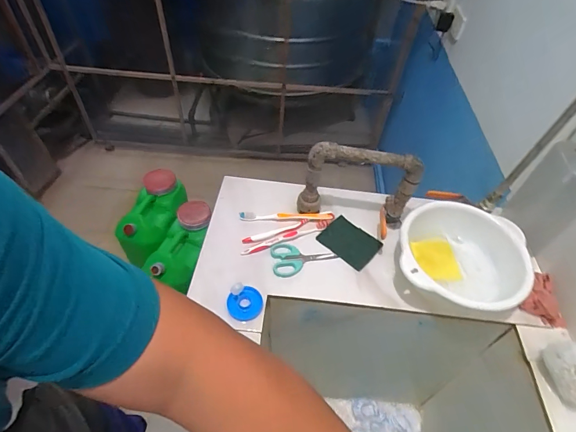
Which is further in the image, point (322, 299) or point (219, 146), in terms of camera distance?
point (219, 146)

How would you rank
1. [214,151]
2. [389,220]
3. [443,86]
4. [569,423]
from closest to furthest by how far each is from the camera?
[569,423]
[389,220]
[443,86]
[214,151]

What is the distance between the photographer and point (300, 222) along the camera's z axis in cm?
65.7

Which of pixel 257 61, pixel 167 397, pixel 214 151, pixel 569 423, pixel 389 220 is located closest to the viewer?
pixel 167 397

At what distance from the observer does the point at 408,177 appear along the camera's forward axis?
58.3 cm

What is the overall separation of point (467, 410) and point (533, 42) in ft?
3.485

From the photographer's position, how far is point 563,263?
59.6 centimetres

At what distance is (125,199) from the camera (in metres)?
1.882

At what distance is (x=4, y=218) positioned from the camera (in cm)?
19.5

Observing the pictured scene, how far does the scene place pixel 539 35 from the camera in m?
1.027

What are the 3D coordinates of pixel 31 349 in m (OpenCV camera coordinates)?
(-0.151, 0.079, 0.202)

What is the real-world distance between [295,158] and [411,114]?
67.4 cm

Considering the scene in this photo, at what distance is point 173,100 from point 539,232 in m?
1.937

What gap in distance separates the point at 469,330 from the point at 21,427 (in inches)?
24.22

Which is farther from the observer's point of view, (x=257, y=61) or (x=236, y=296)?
(x=257, y=61)

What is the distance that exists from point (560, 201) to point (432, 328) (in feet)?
1.008

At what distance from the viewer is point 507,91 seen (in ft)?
3.857

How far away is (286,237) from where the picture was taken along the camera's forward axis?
63.6 cm

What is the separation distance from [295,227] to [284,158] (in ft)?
4.665

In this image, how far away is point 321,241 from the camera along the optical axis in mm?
642

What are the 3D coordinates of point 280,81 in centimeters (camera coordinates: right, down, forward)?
(-3.6, -67.9, 173.2)

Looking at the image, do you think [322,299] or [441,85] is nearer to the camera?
[322,299]

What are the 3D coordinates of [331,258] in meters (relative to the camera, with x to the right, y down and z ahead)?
(0.079, 0.076, 0.620)
